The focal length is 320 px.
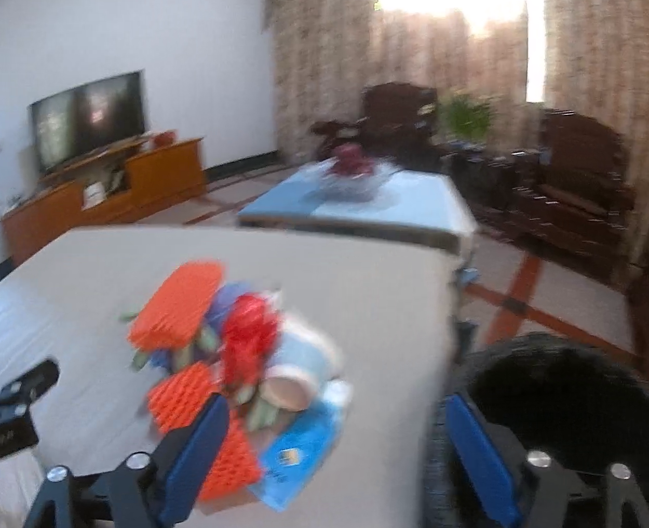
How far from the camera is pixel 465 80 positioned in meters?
2.242

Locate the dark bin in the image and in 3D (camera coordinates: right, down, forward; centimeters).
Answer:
(571, 401), at (32.7, 16.9, 29.6)

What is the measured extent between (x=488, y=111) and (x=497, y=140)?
0.555 meters

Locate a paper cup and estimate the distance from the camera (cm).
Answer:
(288, 391), 26.6 cm

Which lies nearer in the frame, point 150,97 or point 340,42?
point 150,97

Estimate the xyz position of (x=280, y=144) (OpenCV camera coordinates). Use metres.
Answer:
(-0.600, -1.615, 4.065)

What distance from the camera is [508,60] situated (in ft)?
6.289

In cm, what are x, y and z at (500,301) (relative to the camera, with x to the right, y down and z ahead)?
(79.2, 15.0, 127.8)

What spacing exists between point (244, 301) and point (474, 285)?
1357 mm

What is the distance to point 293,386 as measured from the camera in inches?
10.33

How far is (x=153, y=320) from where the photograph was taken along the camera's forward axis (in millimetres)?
257

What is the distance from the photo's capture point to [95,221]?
7.432 feet

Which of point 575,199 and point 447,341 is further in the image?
point 575,199

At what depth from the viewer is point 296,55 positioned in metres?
3.315

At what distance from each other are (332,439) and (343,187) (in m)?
0.665

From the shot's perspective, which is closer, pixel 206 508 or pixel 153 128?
pixel 206 508

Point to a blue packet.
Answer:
(301, 448)

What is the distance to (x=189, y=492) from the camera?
2.60 inches

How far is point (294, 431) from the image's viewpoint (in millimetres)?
265

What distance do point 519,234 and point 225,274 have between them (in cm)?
188.1
